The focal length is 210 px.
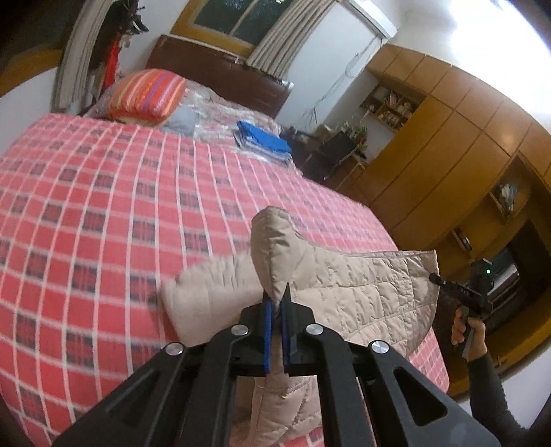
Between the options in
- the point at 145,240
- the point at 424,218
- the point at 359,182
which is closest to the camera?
the point at 145,240

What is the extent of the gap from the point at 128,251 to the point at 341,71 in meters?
3.24

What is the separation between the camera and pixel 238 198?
19.20 inches

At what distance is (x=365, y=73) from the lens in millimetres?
2264

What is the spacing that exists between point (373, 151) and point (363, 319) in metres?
3.02

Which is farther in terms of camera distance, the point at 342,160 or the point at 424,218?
the point at 342,160

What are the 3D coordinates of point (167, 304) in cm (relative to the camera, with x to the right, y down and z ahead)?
(-13.9, 9.1, 23.7)

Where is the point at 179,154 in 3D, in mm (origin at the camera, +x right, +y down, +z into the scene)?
(-249, -207, 482)

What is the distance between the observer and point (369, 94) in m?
2.55

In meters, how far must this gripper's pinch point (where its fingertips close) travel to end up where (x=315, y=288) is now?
0.09

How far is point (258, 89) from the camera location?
7.278 ft

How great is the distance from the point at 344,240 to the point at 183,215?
0.47 metres

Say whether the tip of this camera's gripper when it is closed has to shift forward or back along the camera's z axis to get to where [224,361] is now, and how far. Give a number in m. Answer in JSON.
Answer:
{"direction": "back", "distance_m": 0.069}

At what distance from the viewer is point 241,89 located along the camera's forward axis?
216.9 centimetres

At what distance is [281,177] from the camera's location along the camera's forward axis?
0.70m

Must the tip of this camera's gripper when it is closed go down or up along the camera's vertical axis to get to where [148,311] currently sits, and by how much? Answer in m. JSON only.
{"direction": "down", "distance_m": 0.068}

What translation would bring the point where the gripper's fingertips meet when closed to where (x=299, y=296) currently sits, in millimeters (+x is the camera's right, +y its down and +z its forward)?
(24, 26, 66)

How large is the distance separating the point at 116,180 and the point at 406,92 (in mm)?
3018

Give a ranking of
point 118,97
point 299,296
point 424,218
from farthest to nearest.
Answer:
point 424,218, point 118,97, point 299,296

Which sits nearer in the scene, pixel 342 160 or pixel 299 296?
pixel 299 296

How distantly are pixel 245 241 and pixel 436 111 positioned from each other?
2.23m

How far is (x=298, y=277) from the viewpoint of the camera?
7.94 inches

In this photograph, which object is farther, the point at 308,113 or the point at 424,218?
the point at 308,113

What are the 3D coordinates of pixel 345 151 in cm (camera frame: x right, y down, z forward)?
(81.9, -96.5, 225.1)

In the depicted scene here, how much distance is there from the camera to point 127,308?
214 mm

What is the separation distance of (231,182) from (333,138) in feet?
7.78

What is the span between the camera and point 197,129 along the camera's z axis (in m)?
1.35
